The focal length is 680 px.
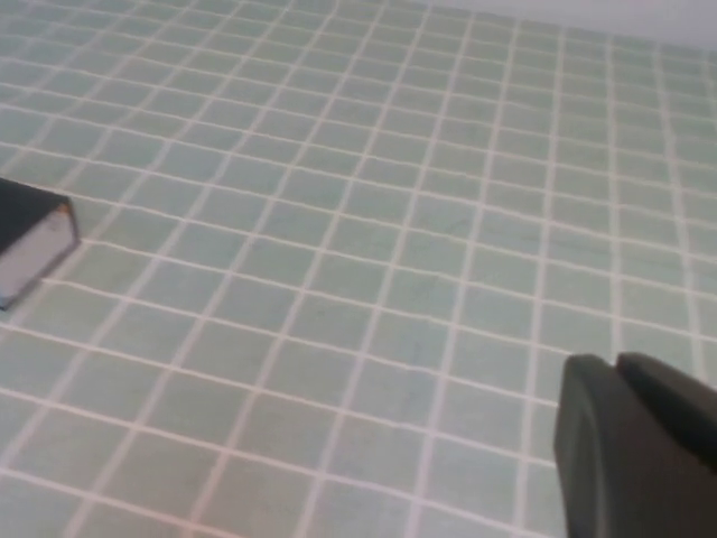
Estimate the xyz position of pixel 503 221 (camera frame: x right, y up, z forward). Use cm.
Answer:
(10.7, 4.5, 49.3)

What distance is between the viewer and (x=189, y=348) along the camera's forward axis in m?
0.384

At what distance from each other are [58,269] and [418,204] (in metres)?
0.247

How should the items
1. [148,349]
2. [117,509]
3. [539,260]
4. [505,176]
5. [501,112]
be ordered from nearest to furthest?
[117,509]
[148,349]
[539,260]
[505,176]
[501,112]

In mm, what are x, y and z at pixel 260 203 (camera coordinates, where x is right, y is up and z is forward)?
(-69, 57, 488)

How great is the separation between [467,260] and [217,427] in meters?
0.204

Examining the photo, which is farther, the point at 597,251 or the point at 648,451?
the point at 597,251

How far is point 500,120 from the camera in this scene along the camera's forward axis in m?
0.599

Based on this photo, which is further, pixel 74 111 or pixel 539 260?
pixel 74 111

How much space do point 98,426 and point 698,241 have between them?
0.417 m

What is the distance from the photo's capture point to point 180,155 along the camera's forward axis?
52.6 cm

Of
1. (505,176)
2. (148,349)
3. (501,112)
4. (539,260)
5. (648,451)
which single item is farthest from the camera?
(501,112)

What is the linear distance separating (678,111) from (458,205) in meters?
0.275

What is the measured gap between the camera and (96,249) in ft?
1.442

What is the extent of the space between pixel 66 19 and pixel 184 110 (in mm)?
223

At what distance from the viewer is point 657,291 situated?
45.1cm

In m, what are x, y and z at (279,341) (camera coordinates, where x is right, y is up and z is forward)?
(-0.044, -0.034, 0.393)

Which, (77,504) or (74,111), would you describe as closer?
(77,504)

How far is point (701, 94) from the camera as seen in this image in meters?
0.660

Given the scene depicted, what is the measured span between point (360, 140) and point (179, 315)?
0.773 ft

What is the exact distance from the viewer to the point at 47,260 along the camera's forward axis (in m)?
0.416

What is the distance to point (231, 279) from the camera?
427 mm

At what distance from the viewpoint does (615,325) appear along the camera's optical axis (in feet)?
1.392
